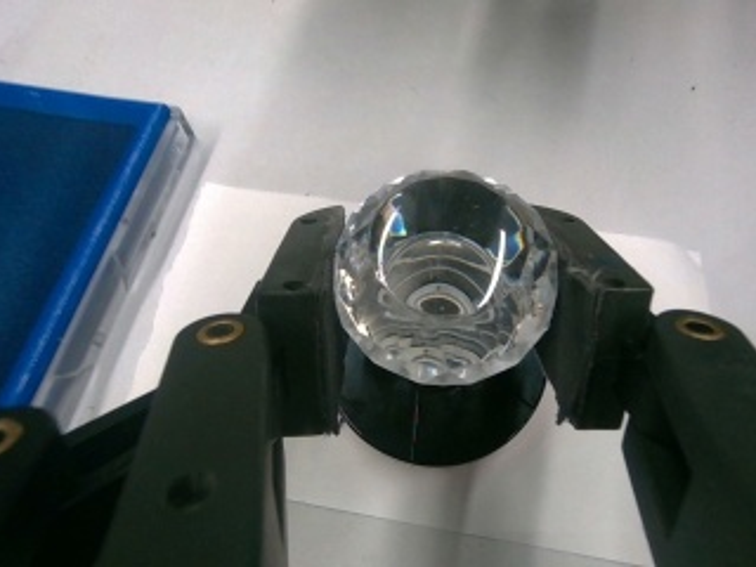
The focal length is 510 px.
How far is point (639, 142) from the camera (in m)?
0.163
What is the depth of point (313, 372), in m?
0.082
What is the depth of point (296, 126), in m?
0.169
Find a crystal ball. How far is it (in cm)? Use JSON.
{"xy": [480, 237], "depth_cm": 9.3}
